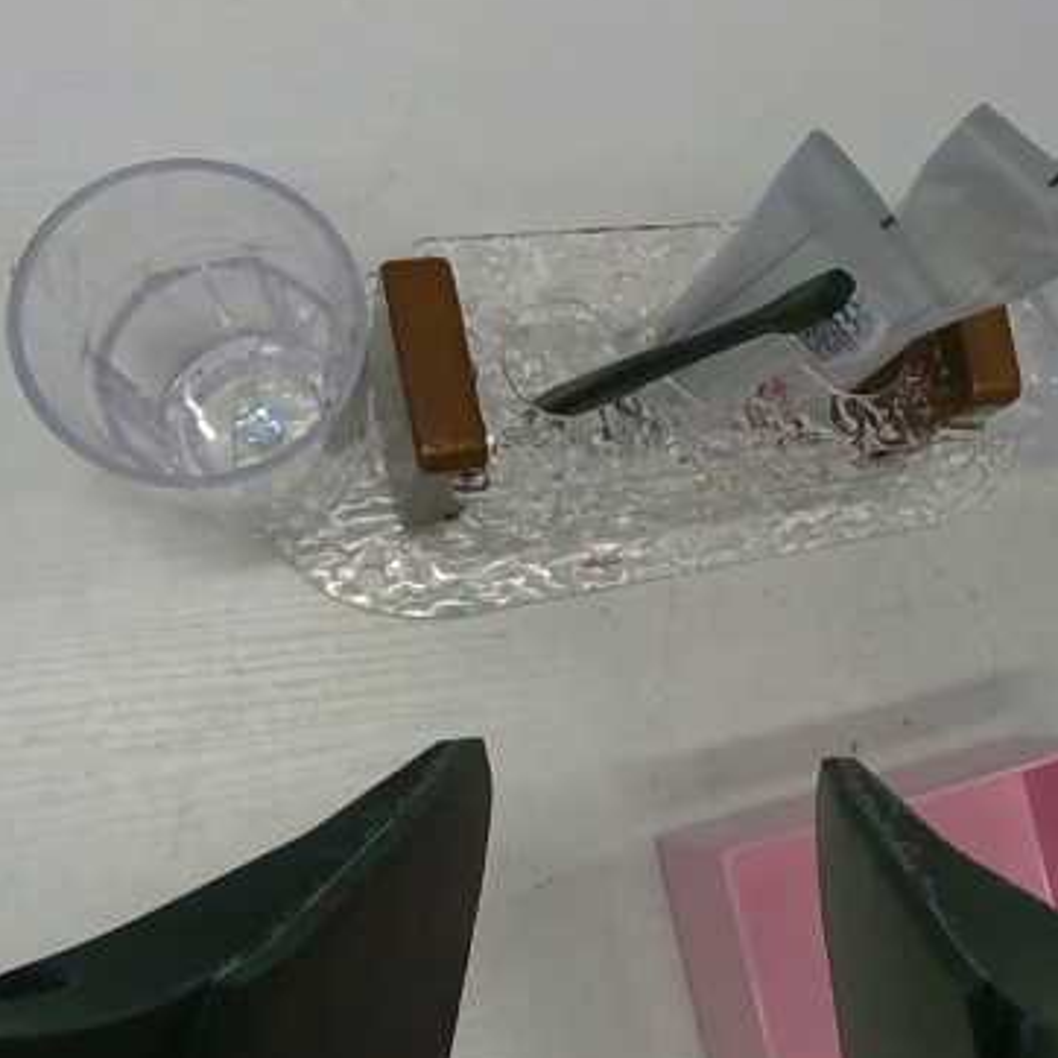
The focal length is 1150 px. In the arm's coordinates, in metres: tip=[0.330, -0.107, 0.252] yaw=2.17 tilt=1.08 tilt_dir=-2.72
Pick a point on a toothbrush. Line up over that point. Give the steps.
Toothbrush: pixel (819, 311)
Spot straight below the gripper: (447, 806)
Offset right in the picture: about 0.045 m
Offset up in the picture: about 0.091 m
Picture right, in the arm's axes = (cos(yaw), sin(yaw)) = (cos(2.17), sin(2.17)) = (-0.564, 0.826)
Picture up, in the arm's axes = (-sin(yaw), cos(yaw)) = (-0.826, -0.564)
Move = offset right * picture right + offset up * picture up = 0.045 * (-0.564, 0.826) + 0.091 * (-0.826, -0.564) = (-0.101, -0.014) m
Target = tip + move = (0.330, -0.107) + (-0.101, -0.014) = (0.229, -0.121) m
Length of the move = sqrt((-0.101)^2 + (-0.014)^2) = 0.102 m
Lined up already (within 0.02 m)? 0.102 >= 0.02, so no
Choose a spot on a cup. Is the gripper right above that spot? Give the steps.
Cup: pixel (188, 302)
Spot straight below the gripper: (447, 806)
Offset right in the picture: about -0.086 m
Offset up in the picture: about 0.146 m
Picture right, in the arm's axes = (cos(yaw), sin(yaw)) = (cos(2.17), sin(2.17)) = (-0.564, 0.826)
Picture up, in the arm's axes = (-sin(yaw), cos(yaw)) = (-0.826, -0.564)
Move = offset right * picture right + offset up * picture up = -0.086 * (-0.564, 0.826) + 0.146 * (-0.826, -0.564) = (-0.072, -0.153) m
Target = tip + move = (0.330, -0.107) + (-0.072, -0.153) = (0.258, -0.260) m
Length of the move = sqrt((-0.072)^2 + (-0.153)^2) = 0.169 m
Lined up (within 0.02 m)? 0.169 >= 0.02, so no
